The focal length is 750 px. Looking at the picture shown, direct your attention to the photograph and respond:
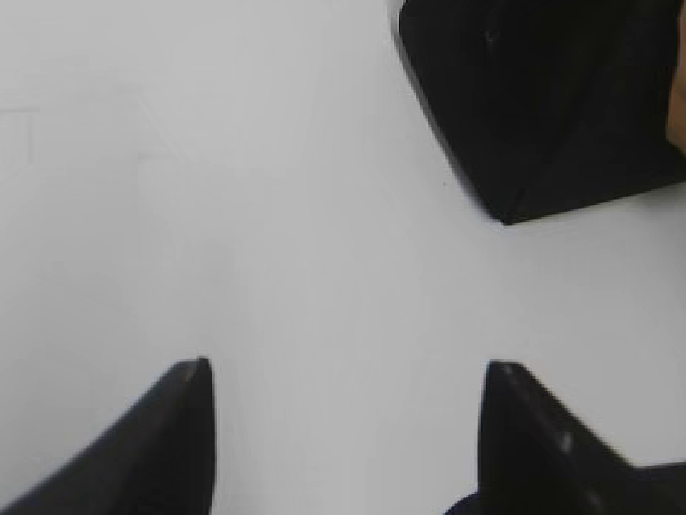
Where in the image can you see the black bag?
(563, 71)

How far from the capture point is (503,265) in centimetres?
42.9

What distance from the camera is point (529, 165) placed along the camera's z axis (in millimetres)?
421

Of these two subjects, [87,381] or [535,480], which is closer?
[535,480]

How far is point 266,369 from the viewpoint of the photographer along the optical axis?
14.42 inches

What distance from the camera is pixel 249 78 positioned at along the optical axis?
1.407 ft

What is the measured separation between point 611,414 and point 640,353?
0.044m

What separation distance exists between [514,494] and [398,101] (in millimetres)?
366

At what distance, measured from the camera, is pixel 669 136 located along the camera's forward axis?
42.9cm

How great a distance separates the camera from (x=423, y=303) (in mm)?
404

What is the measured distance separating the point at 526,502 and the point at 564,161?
0.346 m

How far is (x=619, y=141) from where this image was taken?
42.1cm

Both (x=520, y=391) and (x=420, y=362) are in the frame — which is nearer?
(x=520, y=391)

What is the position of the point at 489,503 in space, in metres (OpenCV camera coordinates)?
(0.022, 0.036, 0.115)

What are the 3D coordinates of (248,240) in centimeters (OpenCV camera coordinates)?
(-4.9, -0.9, 38.8)

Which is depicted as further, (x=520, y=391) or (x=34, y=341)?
(x=34, y=341)

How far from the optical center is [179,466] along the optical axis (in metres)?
0.098

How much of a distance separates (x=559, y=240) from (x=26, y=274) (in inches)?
11.58
